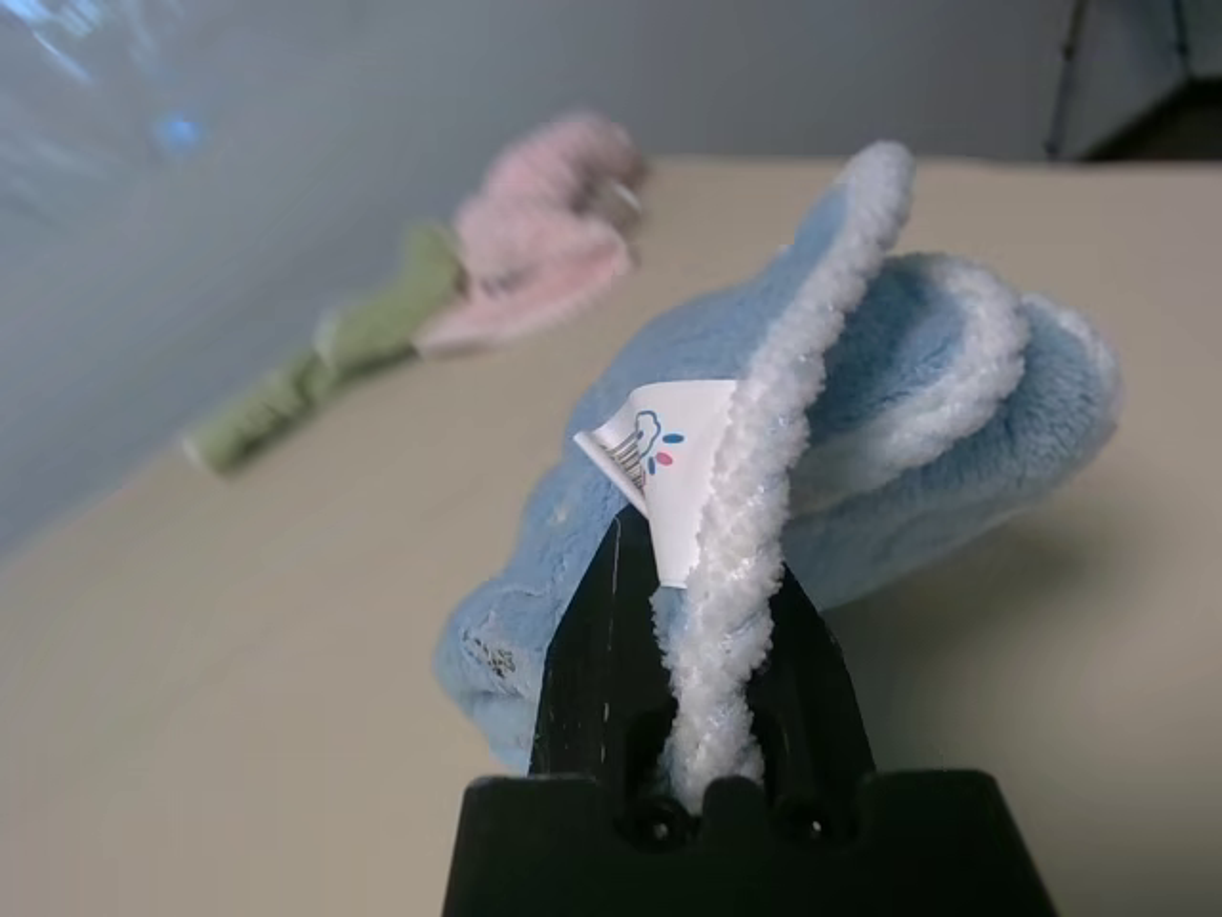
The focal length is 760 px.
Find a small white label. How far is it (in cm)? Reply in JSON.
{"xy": [657, 449], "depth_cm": 11.3}
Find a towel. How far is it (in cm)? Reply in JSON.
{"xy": [915, 430], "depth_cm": 10.9}
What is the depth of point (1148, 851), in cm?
14.2
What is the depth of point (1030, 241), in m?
0.323
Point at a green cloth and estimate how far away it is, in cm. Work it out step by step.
Location: (314, 373)
Edges: (211, 471), (457, 251)
Apparent size = sqrt((457 - 211)^2 + (471 - 251)^2) = 330 px
True size ≈ 27.4 cm
Distance from the camera = focal length * true size / apparent size = 760 * 27.4 / 330 = 63.1 cm
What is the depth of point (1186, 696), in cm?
15.9
